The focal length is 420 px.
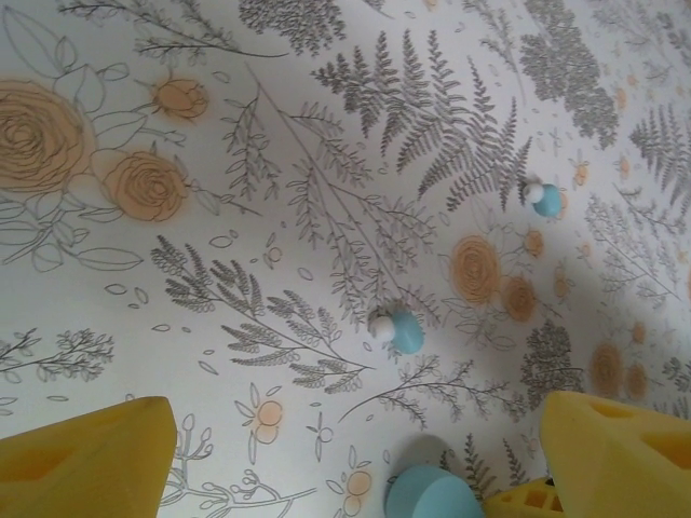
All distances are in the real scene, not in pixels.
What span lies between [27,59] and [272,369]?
14.5cm

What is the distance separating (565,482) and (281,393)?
0.122 m

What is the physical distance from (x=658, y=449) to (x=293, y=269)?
14.4 cm

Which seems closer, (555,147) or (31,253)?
(31,253)

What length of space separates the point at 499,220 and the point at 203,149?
176 mm

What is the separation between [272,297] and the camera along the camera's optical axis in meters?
0.183

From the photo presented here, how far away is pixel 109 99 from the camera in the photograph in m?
0.157

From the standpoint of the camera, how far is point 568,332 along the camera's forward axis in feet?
0.932

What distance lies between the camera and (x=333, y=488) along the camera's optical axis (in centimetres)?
19.0

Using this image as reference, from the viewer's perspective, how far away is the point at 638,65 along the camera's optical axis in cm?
36.4

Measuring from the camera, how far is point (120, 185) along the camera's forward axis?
156 millimetres

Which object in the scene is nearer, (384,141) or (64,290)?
(64,290)

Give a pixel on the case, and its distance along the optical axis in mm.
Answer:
[432, 495], 186 mm

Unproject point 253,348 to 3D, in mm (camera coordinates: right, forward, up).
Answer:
(-40, 177, -37)

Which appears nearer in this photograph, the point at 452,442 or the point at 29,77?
the point at 29,77

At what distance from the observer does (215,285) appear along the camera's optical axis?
17.1 centimetres

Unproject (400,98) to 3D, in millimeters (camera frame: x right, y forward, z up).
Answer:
(27, 227, 87)

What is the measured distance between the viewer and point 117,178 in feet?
0.512
